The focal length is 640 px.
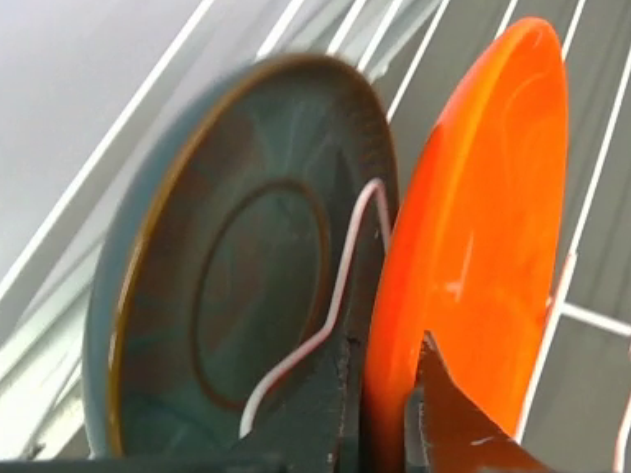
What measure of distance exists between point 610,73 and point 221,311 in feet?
0.749

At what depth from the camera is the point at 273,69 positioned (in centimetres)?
15.0

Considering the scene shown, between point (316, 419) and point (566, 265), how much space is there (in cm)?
18.7

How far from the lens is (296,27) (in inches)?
12.61

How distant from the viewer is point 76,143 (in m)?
0.265

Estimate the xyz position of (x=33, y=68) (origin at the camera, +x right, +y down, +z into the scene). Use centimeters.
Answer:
(-9.5, -5.7, 22.8)

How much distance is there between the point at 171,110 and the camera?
303 mm

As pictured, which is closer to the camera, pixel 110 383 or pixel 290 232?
pixel 110 383

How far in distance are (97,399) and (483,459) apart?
0.078 metres

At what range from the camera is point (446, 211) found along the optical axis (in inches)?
4.42

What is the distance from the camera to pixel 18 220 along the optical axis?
10.31 inches

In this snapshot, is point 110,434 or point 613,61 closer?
point 110,434

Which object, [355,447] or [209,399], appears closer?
[355,447]

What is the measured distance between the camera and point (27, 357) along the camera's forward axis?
0.284 meters

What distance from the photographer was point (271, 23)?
324mm

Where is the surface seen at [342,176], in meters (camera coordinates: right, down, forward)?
(0.008, -0.018, 0.193)

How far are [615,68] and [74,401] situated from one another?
0.280 metres

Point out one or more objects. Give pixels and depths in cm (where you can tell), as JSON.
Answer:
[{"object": "orange plate", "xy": [479, 214]}, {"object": "dark teal plate", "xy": [232, 255], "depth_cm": 16.5}]
